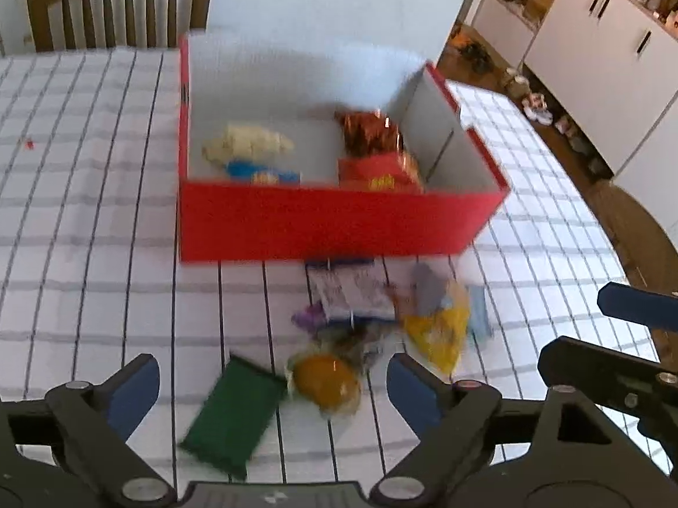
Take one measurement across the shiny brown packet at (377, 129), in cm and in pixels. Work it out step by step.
Real size ~ 5.9 cm
Edge pixels: (342, 135), (396, 126)
Size in pixels = sqrt((396 - 342)**2 + (135 - 126)**2) = 55 px
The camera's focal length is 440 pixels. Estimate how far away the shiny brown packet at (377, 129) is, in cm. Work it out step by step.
Distance from the camera = focal length * real size / size in pixels = 440 * 5.9 / 55 = 47.2 cm
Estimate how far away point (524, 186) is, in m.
0.523
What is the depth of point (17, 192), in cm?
38.4
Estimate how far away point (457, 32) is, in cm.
255.5
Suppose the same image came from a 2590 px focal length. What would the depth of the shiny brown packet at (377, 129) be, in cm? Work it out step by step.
Distance from the camera = focal length * real size / size in pixels = 2590 * 5.9 / 55 = 277.8 cm
